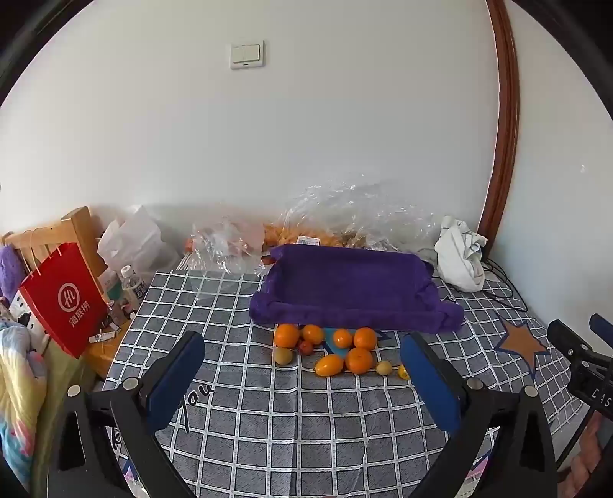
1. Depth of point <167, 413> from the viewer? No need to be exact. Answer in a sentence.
Measured from the camera, point <167, 413> is 6 cm away.
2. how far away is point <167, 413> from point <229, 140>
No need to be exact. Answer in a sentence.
The direct distance between point <229, 140> and point <167, 413> works out to 63 cm.
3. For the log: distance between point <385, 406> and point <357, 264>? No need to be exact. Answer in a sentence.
Going straight from point <385, 406> to point <357, 264> covers 34 cm.
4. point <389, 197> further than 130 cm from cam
Nope
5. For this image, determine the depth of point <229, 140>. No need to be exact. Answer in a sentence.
Measured from the camera, point <229, 140> is 54 cm away.
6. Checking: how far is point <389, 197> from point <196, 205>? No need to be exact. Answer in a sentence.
The distance separating point <389, 197> and point <196, 205> is roughly 56 cm.
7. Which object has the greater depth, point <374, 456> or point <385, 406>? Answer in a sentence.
As for point <374, 456> and point <385, 406>, the farther away is point <385, 406>.
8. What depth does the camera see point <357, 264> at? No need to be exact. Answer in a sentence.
Seen from the camera, point <357, 264> lies at a depth of 55 cm.
